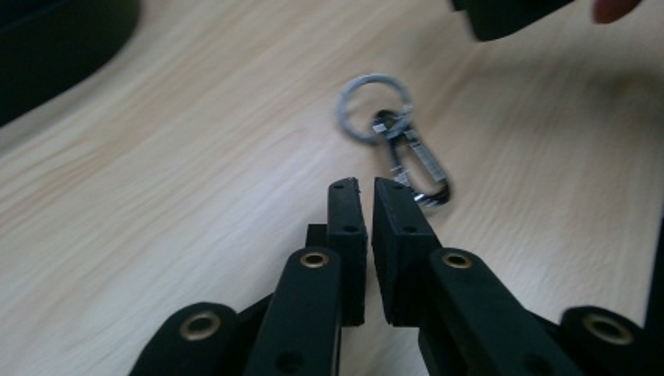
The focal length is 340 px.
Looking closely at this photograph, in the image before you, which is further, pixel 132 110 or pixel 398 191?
pixel 132 110

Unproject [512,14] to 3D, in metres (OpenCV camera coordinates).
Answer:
(0.055, -0.052, 0.102)

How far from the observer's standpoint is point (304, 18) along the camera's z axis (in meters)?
0.187

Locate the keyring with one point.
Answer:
(407, 149)

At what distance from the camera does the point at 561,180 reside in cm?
13.7

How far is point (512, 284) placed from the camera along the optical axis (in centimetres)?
11.2

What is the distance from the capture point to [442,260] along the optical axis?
68mm

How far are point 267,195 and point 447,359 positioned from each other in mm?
83

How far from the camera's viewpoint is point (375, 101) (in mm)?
155

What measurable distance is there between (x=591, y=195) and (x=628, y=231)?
17 mm

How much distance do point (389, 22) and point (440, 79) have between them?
5.0 centimetres

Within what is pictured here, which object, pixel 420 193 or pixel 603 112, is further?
pixel 603 112

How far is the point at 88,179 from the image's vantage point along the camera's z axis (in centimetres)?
12.5

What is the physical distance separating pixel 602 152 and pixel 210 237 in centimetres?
16.5

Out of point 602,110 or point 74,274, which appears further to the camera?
point 602,110

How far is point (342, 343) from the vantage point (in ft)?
0.328

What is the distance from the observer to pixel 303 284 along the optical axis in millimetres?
60

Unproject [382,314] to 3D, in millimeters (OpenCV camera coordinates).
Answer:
(16, 39, 105)
